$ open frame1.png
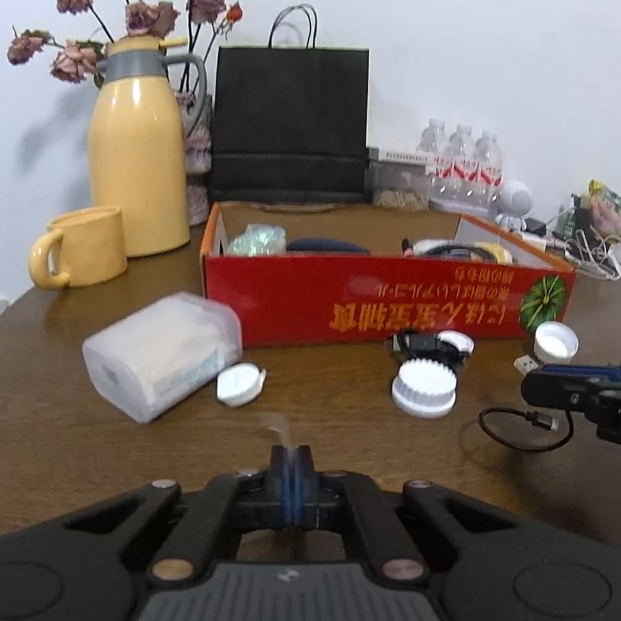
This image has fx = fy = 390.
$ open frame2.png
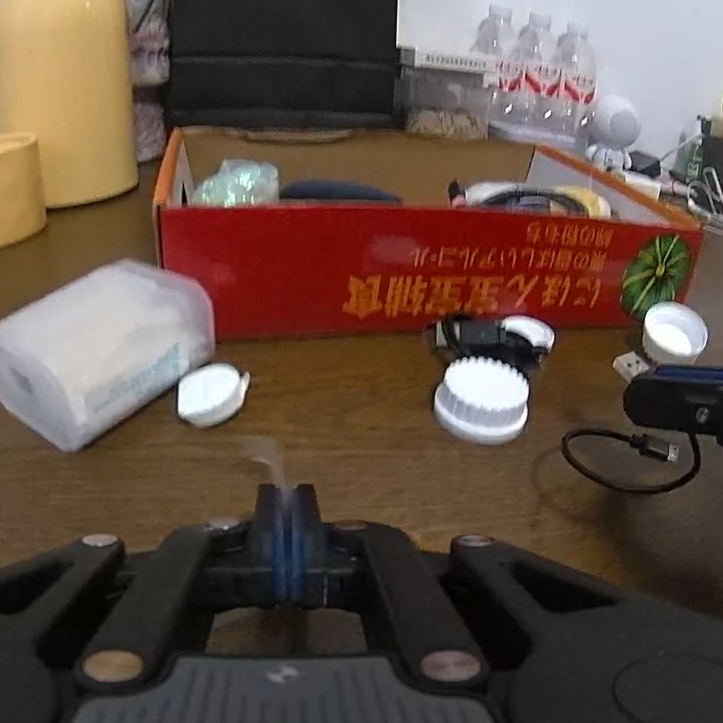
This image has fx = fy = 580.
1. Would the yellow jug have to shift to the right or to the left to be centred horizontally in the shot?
right
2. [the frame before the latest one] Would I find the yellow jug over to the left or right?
left
